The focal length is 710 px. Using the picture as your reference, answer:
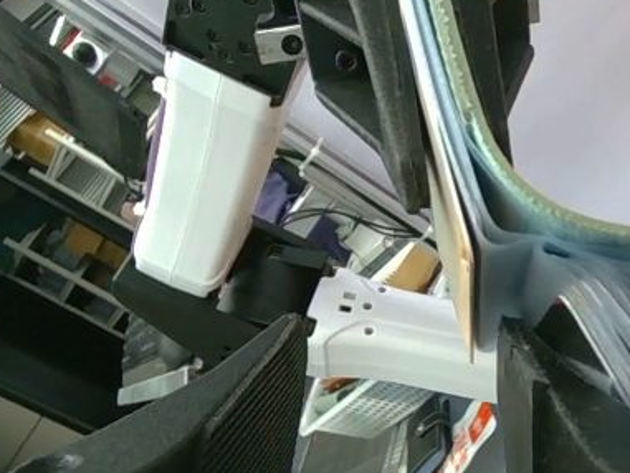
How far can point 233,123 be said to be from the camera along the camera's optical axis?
0.350 m

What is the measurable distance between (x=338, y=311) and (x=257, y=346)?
340 millimetres

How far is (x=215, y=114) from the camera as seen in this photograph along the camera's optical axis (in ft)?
1.144

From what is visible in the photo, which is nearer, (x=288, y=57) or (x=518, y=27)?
(x=518, y=27)

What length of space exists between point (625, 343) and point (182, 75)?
0.873ft

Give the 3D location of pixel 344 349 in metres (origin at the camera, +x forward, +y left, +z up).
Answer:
(0.449, -0.020, -0.071)

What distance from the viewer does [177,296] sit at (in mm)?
453

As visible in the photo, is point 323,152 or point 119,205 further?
point 119,205

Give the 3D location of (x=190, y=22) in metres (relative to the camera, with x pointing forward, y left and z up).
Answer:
(0.306, 0.050, 0.089)

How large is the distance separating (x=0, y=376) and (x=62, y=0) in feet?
12.469

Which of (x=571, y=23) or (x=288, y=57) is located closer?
(x=288, y=57)

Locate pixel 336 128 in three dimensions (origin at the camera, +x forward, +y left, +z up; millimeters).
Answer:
(763, -25, 115)

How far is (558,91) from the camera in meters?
0.659

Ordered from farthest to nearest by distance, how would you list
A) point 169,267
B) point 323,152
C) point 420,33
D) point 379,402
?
point 379,402
point 323,152
point 169,267
point 420,33

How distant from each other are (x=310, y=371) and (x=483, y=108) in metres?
0.351

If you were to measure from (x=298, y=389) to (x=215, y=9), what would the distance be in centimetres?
19.8

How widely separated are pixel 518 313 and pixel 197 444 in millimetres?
72

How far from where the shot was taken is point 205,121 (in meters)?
0.354

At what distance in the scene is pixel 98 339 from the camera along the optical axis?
15.361 feet

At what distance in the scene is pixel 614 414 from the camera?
87mm

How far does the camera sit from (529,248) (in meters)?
0.119

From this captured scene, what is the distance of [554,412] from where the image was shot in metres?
0.089

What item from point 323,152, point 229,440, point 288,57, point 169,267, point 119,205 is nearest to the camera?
point 229,440
